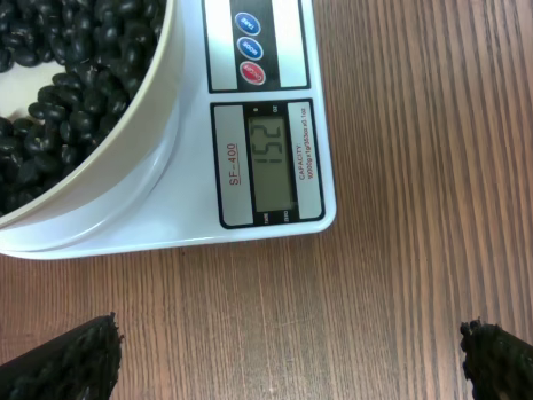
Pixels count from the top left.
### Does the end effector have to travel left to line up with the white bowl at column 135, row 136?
Yes.

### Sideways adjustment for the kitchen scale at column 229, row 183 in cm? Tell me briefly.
It's 3.7 centimetres to the left.

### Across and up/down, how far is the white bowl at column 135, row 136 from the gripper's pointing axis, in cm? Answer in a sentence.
It's 5.6 centimetres to the left and 3.8 centimetres up in the gripper's frame.

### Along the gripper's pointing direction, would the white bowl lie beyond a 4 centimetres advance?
Yes.

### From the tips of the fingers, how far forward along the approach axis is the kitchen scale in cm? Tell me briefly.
Something like 11.1 centimetres.

